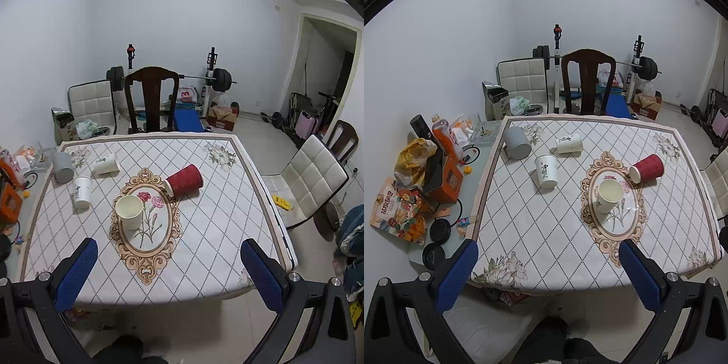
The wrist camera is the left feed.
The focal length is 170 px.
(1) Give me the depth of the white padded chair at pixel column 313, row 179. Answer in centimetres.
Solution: 90 cm.
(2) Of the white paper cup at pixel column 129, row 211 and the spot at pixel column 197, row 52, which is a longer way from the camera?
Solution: The spot at pixel column 197, row 52 is more distant.
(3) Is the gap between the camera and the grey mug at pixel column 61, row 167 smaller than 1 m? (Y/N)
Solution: Y
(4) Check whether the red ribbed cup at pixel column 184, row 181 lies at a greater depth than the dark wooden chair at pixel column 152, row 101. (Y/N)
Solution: N
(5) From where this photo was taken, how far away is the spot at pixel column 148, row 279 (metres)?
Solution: The spot at pixel column 148, row 279 sits about 0.40 m away.
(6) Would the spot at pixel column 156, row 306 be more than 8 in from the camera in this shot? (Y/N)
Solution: Y
